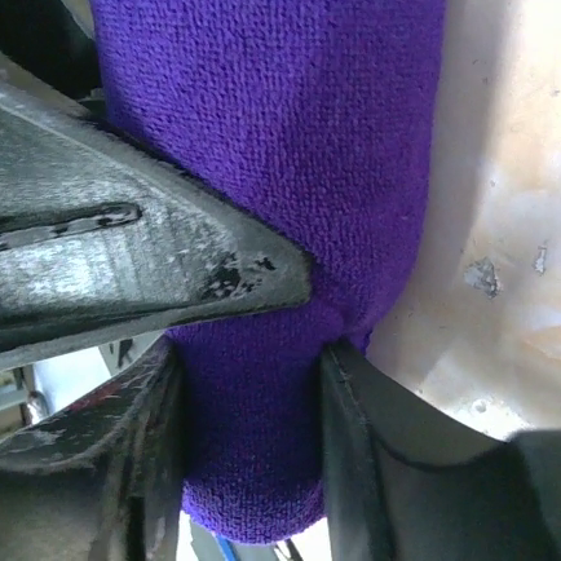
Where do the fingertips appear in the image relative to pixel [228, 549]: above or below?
above
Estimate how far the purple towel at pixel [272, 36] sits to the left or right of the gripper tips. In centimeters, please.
0.4 cm right
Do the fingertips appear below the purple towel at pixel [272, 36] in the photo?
yes
